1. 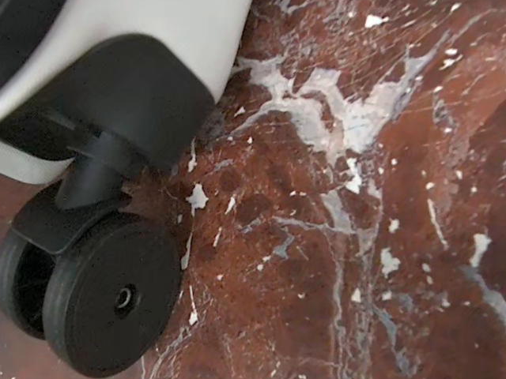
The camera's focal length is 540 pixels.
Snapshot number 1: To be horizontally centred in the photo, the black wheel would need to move right.
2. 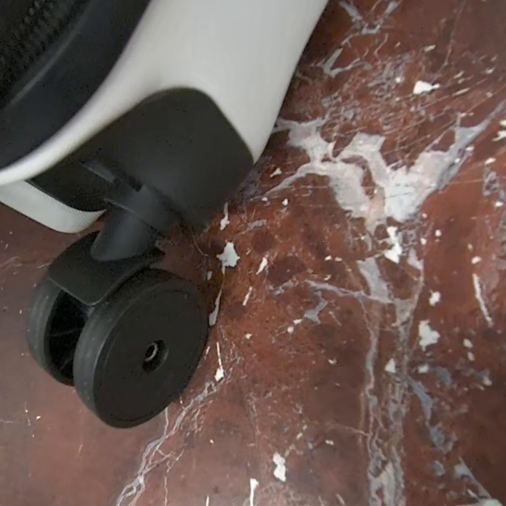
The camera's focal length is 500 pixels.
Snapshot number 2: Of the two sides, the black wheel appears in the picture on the left.
